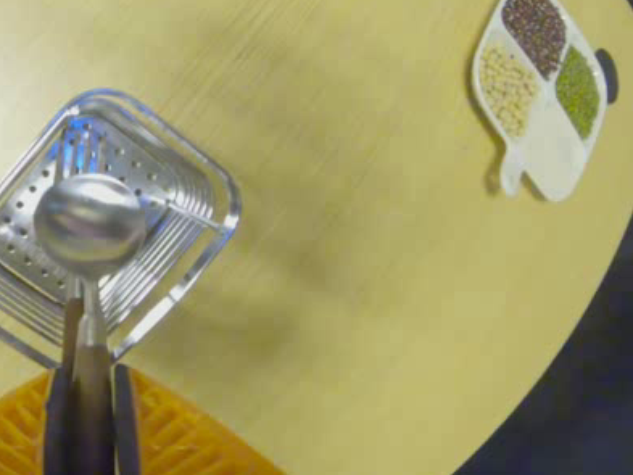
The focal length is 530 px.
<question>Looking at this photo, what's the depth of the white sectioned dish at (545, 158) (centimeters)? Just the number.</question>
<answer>39.0</answer>
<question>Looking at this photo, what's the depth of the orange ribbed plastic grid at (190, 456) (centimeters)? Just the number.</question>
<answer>10.2</answer>
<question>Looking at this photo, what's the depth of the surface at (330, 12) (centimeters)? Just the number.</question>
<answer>30.4</answer>
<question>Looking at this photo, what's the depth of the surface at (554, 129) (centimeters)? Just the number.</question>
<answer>38.8</answer>
